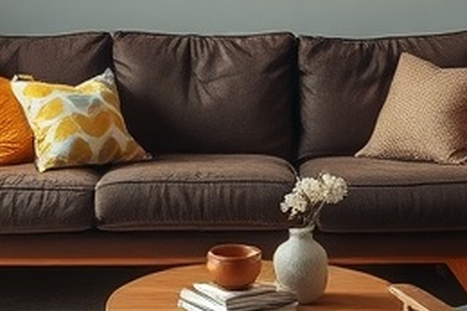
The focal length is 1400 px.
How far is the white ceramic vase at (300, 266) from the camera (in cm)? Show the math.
Endpoints: (303, 227), (303, 305)
True span ≈ 18.7 cm
Span in pixels = 305 - 227 = 78 px
Distance = focal length × true span / span in pixels = 1400 × 18.7 / 78 = 335.6 cm
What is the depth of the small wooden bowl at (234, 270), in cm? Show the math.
Endpoints: (205, 264), (262, 264)
True span ≈ 13.5 cm
Span in pixels = 262 - 205 = 57 px
Distance = focal length × true span / span in pixels = 1400 × 13.5 / 57 = 331.6 cm
